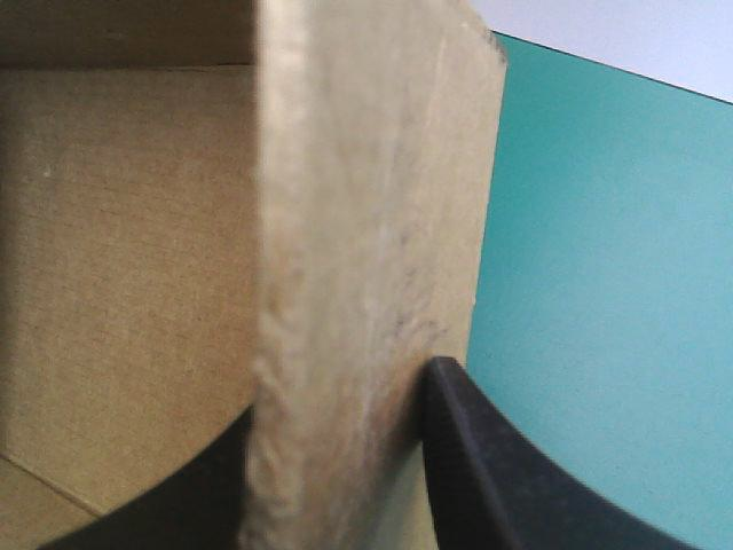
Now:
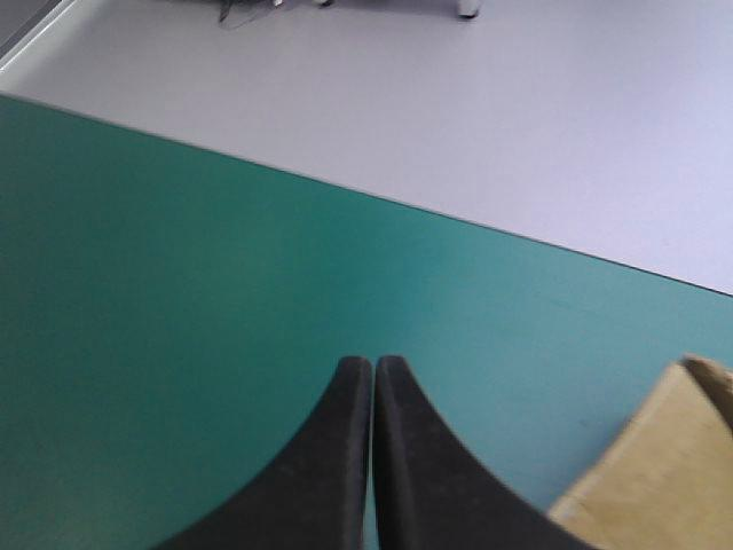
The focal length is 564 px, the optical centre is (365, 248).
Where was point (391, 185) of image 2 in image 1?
[666, 62]
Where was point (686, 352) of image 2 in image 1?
out of view
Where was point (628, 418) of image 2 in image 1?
out of view
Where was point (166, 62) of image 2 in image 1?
out of view
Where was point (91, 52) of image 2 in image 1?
out of view
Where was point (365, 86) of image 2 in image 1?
out of view
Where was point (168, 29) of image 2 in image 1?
out of view
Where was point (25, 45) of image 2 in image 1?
out of view
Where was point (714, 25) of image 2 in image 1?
out of view
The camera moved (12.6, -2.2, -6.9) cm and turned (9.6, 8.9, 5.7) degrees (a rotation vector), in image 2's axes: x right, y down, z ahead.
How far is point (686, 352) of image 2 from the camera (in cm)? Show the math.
Same point in image 1: out of view, so can't triangulate
Depth ≈ 43.5 cm
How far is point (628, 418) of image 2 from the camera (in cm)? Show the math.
Same point in image 1: out of view, so can't triangulate
Depth ≈ 41.3 cm
